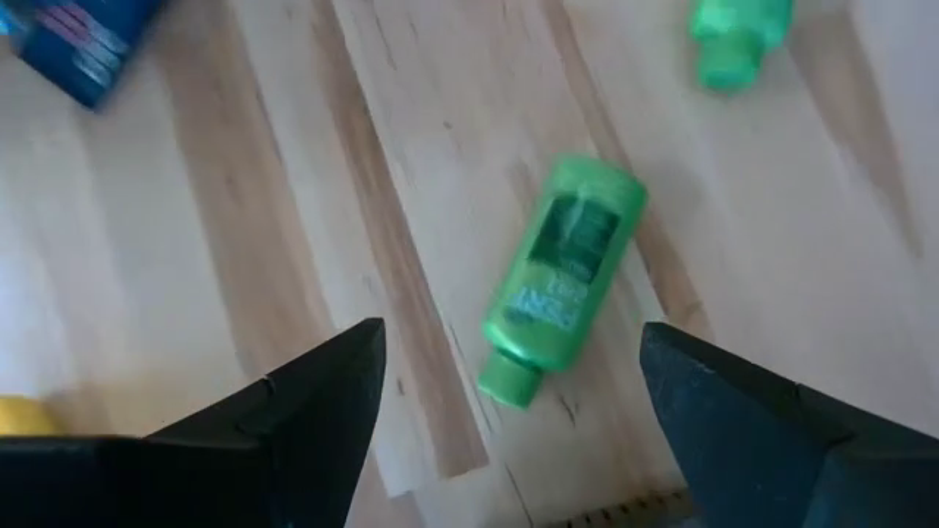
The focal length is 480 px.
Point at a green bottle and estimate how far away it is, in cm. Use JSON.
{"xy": [592, 204], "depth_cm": 17.9}
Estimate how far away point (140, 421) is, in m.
0.202
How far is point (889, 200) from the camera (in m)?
0.197
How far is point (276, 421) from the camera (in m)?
0.062
